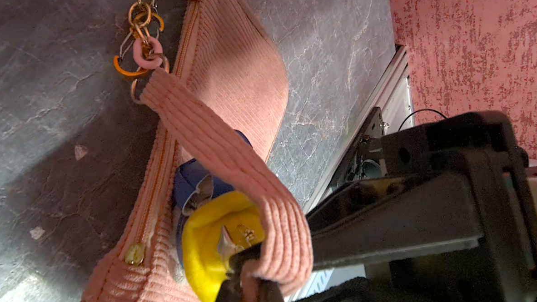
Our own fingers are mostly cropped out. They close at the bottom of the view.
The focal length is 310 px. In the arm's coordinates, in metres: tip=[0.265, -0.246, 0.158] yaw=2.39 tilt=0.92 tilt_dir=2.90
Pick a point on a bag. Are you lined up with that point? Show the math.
Bag: pixel (223, 92)
Where the gripper would land if lowered vertically: (74, 195)
Error right in the picture ≈ 0.110 m
Error up in the picture ≈ 0.060 m
Picture right, in the arm's axes = (cos(yaw), sin(yaw)) = (cos(2.39), sin(2.39)) = (-0.731, 0.683)
Picture up, in the arm's axes = (-sin(yaw), cos(yaw)) = (-0.683, -0.731)
Move = error right × picture right + error up × picture up = 0.110 × (-0.731, 0.683) + 0.060 × (-0.683, -0.731) = (-0.121, 0.031) m
Goal = tip + move = (0.265, -0.246) + (-0.121, 0.031) = (0.144, -0.215) m
Distance to move = √((-0.121)² + 0.031²) = 0.125 m
Lined up (within 0.02 m)? 0.125 ≥ 0.02, so no
